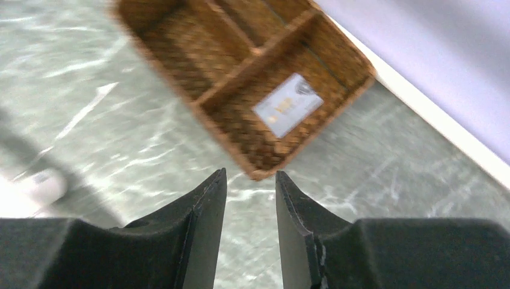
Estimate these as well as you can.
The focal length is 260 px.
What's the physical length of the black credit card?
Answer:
There isn't a black credit card in this view.
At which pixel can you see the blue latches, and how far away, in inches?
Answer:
I can't tell, because I don't see any blue latches.
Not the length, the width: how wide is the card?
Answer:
2.2 inches
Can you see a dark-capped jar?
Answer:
no
